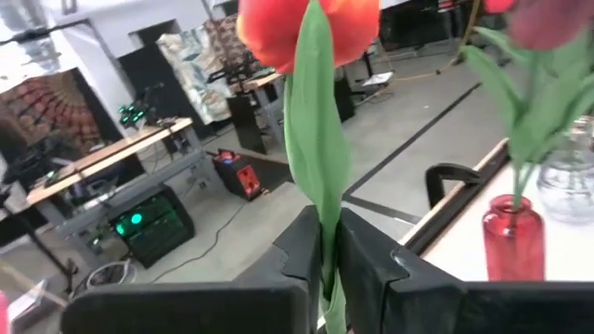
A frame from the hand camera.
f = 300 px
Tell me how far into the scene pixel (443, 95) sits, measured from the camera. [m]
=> 3.259 m
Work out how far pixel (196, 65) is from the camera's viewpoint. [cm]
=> 390.1 cm
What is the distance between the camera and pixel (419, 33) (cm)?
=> 488.1 cm
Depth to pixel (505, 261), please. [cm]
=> 30.0 cm
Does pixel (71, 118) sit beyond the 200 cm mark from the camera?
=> yes
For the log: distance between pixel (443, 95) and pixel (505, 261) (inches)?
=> 133.0 in
